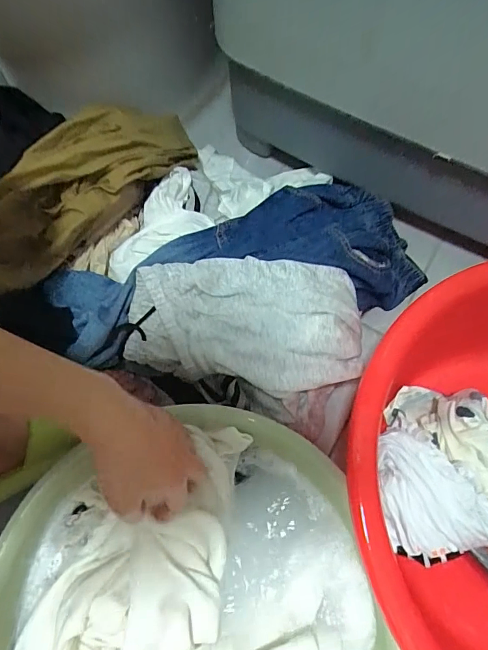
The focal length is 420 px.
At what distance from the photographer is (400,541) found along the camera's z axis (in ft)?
1.512

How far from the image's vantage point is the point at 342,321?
506mm

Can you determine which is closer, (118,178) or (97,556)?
(97,556)

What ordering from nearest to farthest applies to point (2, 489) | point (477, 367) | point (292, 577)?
1. point (292, 577)
2. point (2, 489)
3. point (477, 367)

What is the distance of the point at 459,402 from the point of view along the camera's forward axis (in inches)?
19.62

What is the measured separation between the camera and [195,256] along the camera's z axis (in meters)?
0.536

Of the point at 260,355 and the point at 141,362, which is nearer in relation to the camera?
the point at 260,355

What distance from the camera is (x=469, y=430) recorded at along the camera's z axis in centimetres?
47.4

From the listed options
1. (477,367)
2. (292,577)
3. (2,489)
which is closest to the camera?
(292,577)

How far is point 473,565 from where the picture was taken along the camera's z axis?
50.8 cm

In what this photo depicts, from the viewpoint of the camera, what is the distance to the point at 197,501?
1.441 ft

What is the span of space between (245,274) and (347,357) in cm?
16.1

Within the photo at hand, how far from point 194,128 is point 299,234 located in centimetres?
36.8

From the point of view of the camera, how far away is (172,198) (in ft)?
1.869

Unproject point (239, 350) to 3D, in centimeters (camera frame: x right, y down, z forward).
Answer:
(-0.5, 2.9, 48.5)

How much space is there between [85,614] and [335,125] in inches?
24.36

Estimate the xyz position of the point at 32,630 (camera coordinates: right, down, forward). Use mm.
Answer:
(-200, 288, 400)

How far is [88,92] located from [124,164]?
13.4 centimetres

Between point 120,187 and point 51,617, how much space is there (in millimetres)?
480

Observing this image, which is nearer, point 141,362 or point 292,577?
point 292,577

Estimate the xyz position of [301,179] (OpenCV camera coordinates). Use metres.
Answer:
(0.093, -0.234, 0.681)

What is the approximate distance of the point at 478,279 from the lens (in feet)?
1.569

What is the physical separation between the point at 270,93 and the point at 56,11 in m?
0.287
